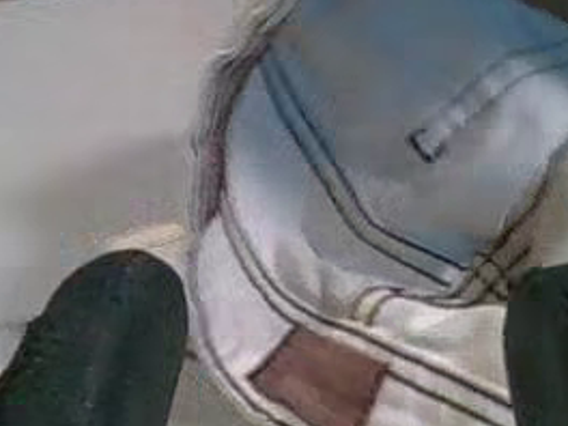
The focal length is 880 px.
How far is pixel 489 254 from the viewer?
0.239 metres

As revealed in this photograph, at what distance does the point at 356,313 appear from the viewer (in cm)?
22.4

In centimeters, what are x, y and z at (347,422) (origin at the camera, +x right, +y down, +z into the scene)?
(1.6, 5.3, 21.6)

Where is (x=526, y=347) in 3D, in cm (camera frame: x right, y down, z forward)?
(2.6, 1.5, 9.3)

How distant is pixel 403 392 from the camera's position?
212mm

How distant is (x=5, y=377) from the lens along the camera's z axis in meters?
0.072

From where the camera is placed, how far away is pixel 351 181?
24.7cm

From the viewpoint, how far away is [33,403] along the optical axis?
67 mm

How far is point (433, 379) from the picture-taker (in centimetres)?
20.9

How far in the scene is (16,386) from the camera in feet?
0.229

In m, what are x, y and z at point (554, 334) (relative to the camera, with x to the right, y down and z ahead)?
(0.027, 0.012, 0.087)

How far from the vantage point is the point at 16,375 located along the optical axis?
0.071 m

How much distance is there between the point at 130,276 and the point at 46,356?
1.8 cm

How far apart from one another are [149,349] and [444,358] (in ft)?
0.458
